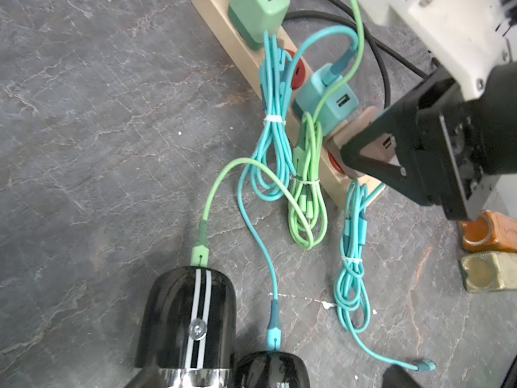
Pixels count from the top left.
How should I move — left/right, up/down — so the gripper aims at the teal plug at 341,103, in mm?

52 millimetres right, 46 millimetres up.

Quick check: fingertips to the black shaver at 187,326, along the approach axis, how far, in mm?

Around 62 millimetres.

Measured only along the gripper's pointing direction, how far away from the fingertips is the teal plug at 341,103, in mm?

Around 179 millimetres.

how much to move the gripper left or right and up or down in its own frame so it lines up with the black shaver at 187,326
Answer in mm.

49 millimetres left, 49 millimetres down.

